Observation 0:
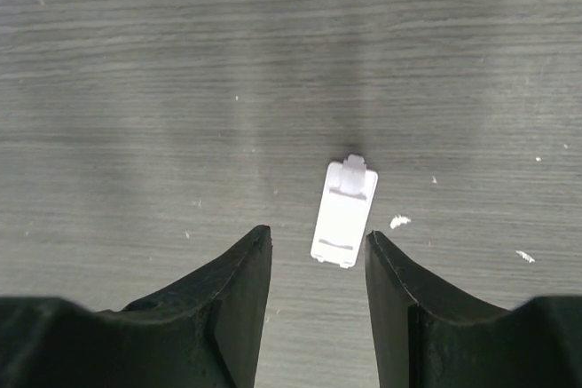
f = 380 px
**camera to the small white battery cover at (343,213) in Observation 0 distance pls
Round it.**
19 cm, roughly.

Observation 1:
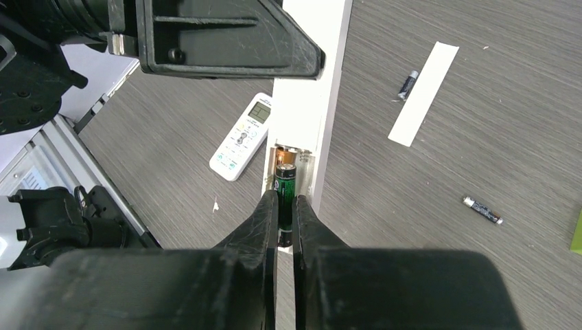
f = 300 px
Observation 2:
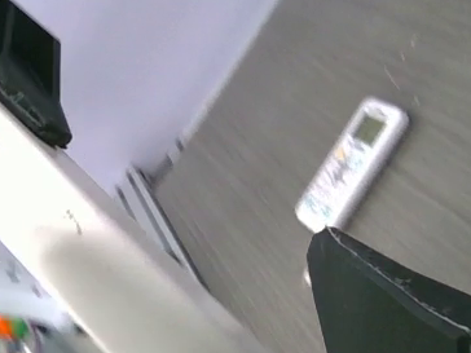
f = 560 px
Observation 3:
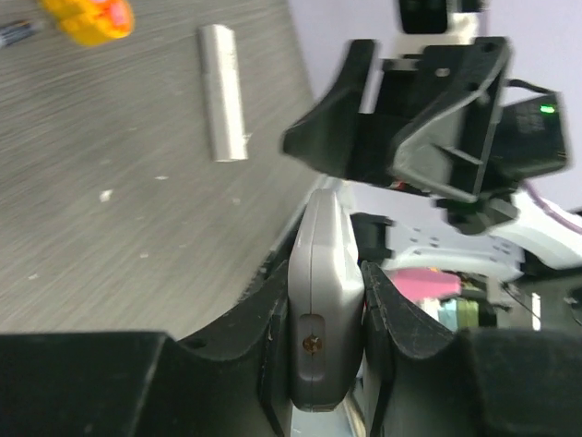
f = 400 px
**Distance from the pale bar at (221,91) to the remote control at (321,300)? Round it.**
Roughly 40 cm in a straight line.

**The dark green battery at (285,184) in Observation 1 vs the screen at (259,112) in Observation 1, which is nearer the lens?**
The dark green battery sits closer.

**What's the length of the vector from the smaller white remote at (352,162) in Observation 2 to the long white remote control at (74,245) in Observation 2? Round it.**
About 40 cm, straight-line.

